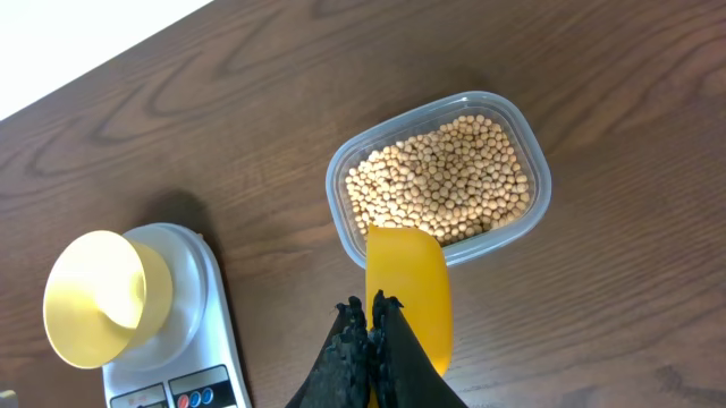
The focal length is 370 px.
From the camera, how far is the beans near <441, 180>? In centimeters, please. 29.0 centimeters from the camera.
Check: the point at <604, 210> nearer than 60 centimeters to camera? Yep.
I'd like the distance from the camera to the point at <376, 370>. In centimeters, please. About 6.5 centimeters from the camera.
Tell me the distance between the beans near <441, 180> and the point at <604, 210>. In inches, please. Looks like 5.6 inches.
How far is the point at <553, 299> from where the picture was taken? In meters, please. It's 0.303 meters away.
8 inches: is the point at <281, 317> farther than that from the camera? Yep.
